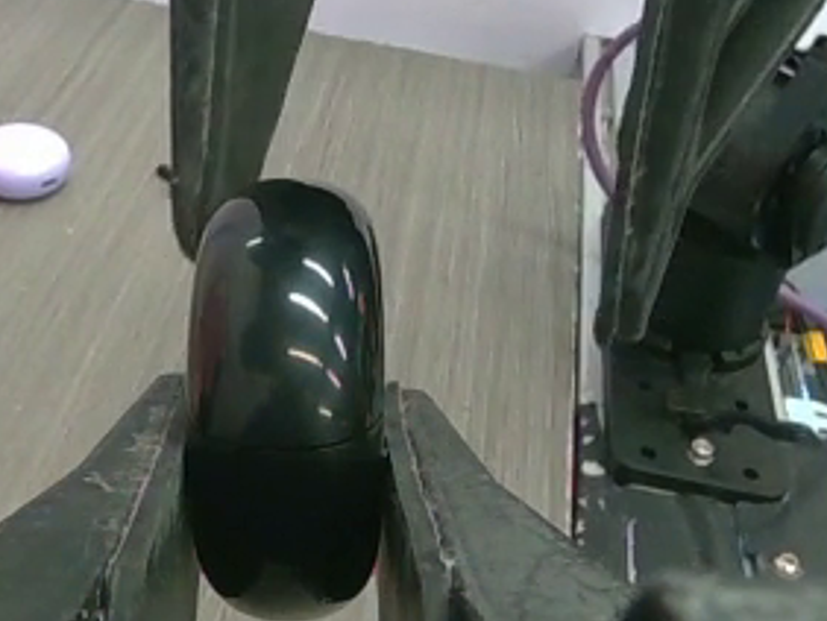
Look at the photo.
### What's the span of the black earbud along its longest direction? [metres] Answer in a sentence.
I'd guess 0.047 meters.

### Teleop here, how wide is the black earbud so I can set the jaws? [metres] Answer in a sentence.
I'd say 0.020 meters.

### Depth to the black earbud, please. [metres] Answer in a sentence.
I'd say 0.115 meters.

